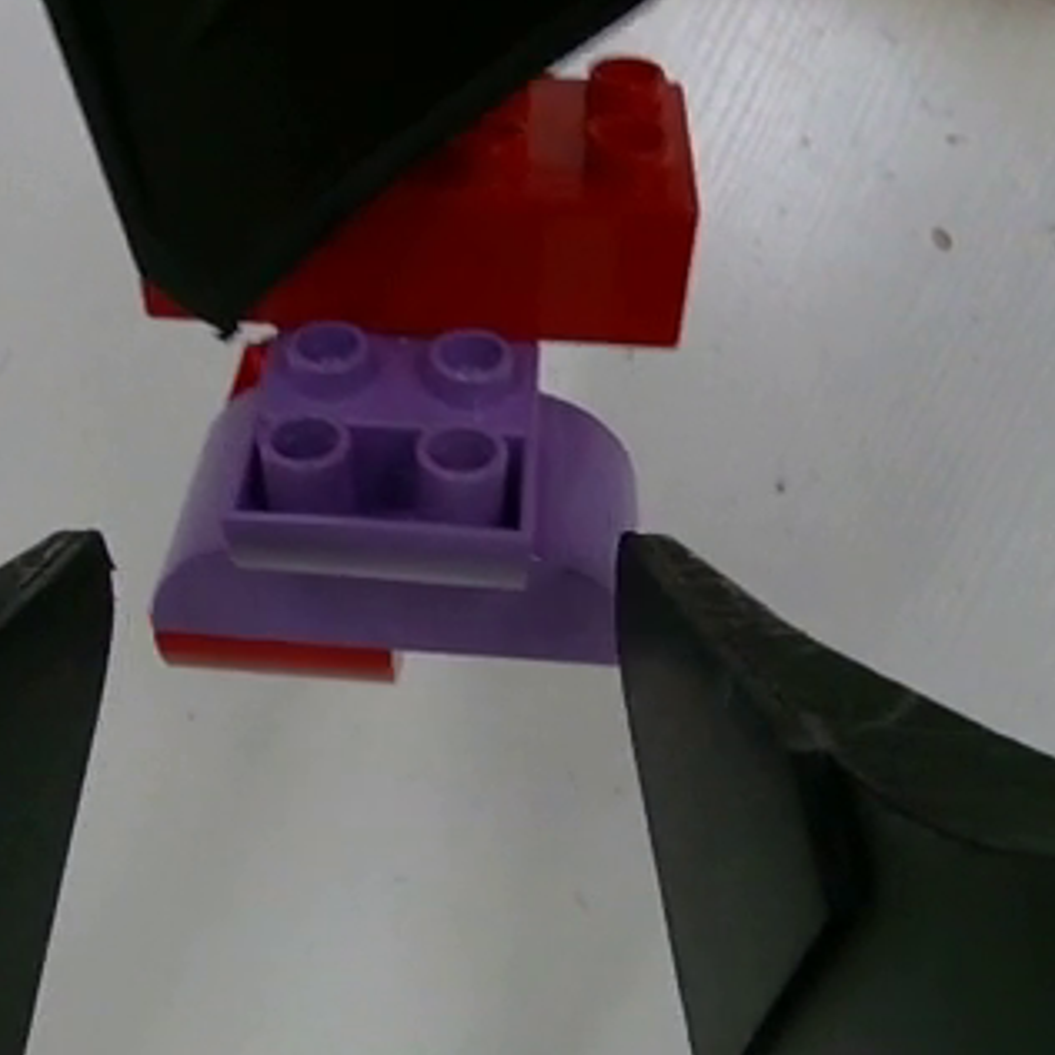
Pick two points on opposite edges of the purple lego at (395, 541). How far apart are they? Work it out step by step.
Physical span ≈ 3.7 cm
Edge pixels: (388, 649), (408, 342)
Span in pixels = √((408 - 388)² + (649 - 342)²) = 308 px
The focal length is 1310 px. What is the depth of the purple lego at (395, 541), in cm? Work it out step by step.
Distance = focal length × physical span / span in pixels = 1310 × 3.7 / 308 = 15.7 cm
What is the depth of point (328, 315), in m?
0.155
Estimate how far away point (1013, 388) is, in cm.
30.4
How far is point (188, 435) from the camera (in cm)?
35.7
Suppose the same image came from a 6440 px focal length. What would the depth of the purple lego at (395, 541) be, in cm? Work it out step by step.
Distance = focal length × physical span / span in pixels = 6440 × 3.7 / 308 = 77.4 cm
